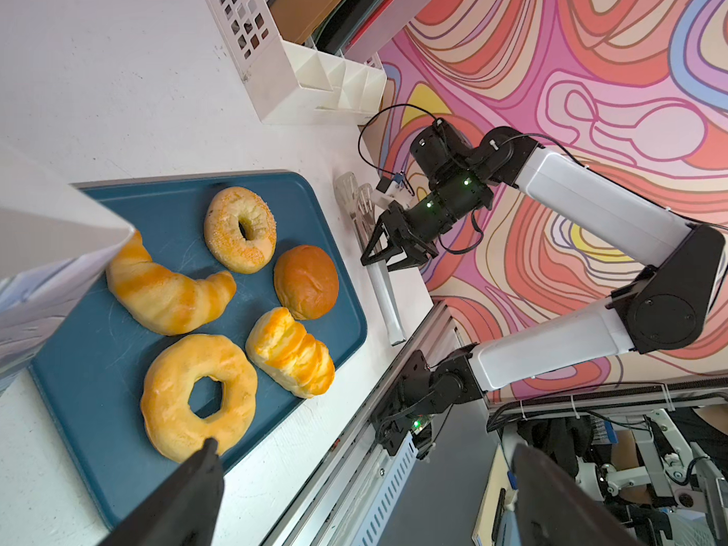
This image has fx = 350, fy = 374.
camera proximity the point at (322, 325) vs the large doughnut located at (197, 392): The large doughnut located at (197, 392)
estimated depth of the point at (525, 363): 47.4 centimeters
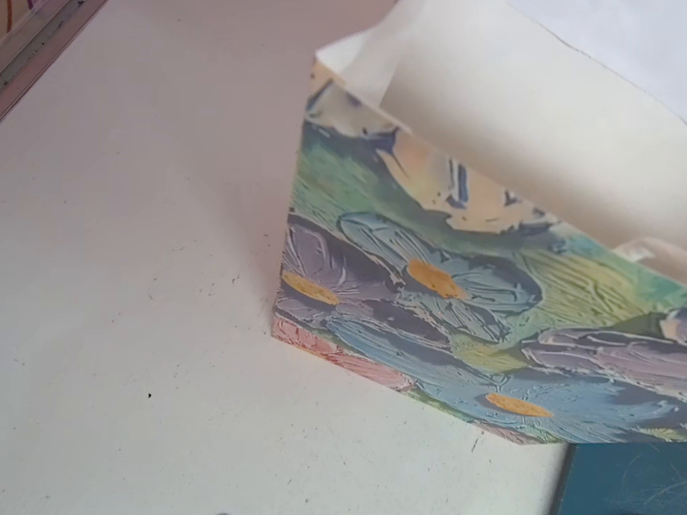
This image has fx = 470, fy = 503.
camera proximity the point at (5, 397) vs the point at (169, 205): The point at (5, 397)
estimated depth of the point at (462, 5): 18.6 centimeters
